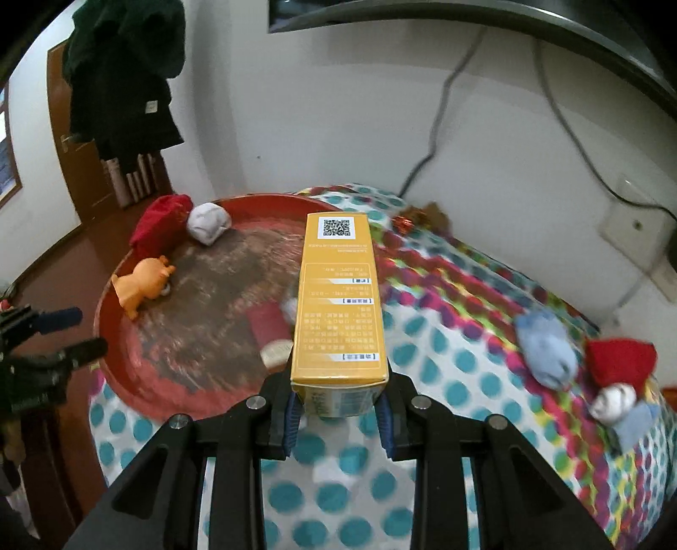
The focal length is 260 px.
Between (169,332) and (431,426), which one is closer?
(431,426)

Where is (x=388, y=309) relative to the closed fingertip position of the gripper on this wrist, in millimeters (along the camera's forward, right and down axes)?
(131, 50, -13)

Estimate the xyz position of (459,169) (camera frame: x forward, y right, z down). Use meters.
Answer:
(0.303, 0.166, -0.161)

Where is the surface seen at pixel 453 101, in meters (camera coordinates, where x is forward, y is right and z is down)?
(0.249, 0.149, -0.240)

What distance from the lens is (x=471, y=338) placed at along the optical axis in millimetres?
234

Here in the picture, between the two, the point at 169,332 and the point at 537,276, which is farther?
the point at 537,276

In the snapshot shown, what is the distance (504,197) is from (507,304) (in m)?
0.140

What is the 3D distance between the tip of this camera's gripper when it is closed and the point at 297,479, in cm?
10.4

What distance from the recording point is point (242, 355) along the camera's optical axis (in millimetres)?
217

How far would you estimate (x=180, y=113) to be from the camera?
911 mm

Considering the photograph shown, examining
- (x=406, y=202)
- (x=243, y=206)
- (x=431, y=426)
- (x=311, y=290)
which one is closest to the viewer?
(x=431, y=426)

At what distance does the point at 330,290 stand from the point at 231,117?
813 mm

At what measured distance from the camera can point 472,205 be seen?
317 mm

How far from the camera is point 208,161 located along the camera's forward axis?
3.001 feet

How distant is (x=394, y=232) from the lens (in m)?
0.347

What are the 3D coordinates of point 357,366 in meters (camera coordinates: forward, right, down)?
(0.078, 0.006, 0.025)

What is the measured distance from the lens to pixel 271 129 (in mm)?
536

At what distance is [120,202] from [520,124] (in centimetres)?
284.4

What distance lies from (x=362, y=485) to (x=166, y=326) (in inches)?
9.45

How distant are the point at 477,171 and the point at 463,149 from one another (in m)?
0.034

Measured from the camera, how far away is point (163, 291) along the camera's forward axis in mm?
253

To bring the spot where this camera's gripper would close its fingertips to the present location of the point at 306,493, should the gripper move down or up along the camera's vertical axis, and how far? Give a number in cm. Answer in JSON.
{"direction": "down", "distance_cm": 10.6}

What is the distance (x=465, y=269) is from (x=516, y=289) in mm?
76

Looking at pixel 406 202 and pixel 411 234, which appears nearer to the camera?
pixel 411 234

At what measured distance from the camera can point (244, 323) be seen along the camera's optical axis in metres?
0.242

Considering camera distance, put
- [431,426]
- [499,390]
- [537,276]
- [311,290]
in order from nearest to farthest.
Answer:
[431,426] < [311,290] < [499,390] < [537,276]

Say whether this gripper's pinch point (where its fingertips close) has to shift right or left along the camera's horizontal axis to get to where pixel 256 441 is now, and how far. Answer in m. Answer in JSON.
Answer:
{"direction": "left", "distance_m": 0.025}
